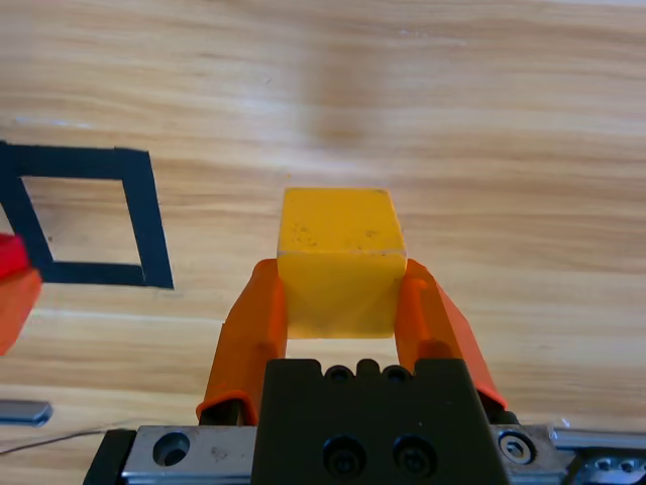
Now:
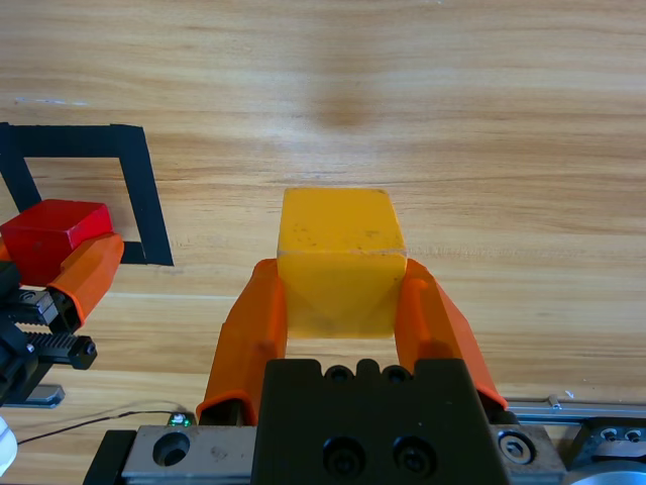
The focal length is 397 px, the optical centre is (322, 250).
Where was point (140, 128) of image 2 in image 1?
[146, 153]
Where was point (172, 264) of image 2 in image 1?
[172, 287]
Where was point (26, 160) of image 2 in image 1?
[23, 179]
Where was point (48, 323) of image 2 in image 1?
moved
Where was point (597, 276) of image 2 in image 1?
[600, 312]
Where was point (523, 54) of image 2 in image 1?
[542, 96]
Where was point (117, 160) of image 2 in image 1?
[120, 182]
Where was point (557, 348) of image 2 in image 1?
[556, 378]
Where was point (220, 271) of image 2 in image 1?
[222, 296]
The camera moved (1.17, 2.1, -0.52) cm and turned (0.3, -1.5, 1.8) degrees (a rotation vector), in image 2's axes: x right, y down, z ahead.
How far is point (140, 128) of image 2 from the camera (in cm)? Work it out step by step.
Same point in image 1: (146, 153)
Lens distortion: small
Corrected for the turn = (146, 153) rotated by (-0.3, 1.5, -1.8) degrees = (156, 162)
Disparity in y = 162 − 128 = 34 px
Pixels from centre = 162 − 250 = -88 px
Depth = (focal length × move down − pixels from centre × move ahead) ÷ disparity = (397 × 2.1 − (-88) × (-0.52)) ÷ 34 = (833.7 − 45.76) ÷ 34 = 787.94 ÷ 34 = 23.2 cm
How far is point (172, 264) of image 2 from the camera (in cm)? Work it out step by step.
Same point in image 1: (172, 287)
Lens distortion: small
Corrected for the turn = (172, 287) rotated by (-0.3, 1.5, -1.8) degrees = (185, 293)
Disparity in y = 293 − 264 = 29 px
Pixels from centre = 293 − 250 = 43 px
Depth = (focal length × move down − pixels from centre × move ahead) ÷ disparity = (397 × 2.1 − 43 × (-0.52)) ÷ 29 = (833.7 − (-22.36)) ÷ 29 = 856.06 ÷ 29 = 29.5 cm
